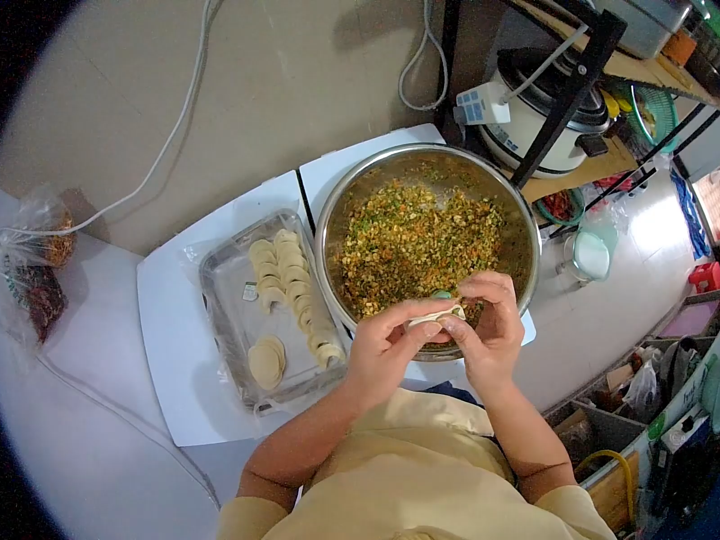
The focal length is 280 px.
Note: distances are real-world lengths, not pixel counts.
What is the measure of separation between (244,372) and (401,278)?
35.9 centimetres

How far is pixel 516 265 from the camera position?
0.413m

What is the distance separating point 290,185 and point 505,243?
0.470 meters

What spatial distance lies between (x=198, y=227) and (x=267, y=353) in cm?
35.6

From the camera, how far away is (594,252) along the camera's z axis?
105.3 centimetres

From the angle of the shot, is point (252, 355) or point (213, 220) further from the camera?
point (213, 220)

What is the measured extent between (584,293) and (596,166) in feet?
3.356

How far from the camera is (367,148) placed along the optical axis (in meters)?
0.564

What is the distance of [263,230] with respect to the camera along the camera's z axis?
0.545 metres

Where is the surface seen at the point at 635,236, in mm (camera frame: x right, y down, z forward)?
(2029, -285, 1274)

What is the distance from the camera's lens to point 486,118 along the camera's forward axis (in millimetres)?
384

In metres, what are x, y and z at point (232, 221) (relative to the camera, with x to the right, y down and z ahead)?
(-0.290, -0.109, 0.572)

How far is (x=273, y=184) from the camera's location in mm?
616

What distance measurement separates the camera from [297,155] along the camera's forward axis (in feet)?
1.970

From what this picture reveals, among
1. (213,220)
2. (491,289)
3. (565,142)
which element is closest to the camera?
(491,289)

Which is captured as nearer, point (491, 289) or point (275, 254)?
point (491, 289)

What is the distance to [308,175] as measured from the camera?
583mm

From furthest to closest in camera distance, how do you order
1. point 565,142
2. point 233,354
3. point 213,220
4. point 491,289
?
point 213,220 > point 233,354 > point 565,142 > point 491,289

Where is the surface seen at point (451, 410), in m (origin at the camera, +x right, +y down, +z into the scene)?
(0.134, 0.215, 0.364)

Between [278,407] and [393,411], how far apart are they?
21.7cm

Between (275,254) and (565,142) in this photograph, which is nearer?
(565,142)

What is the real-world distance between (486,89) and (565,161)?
0.215m

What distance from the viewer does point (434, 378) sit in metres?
0.460
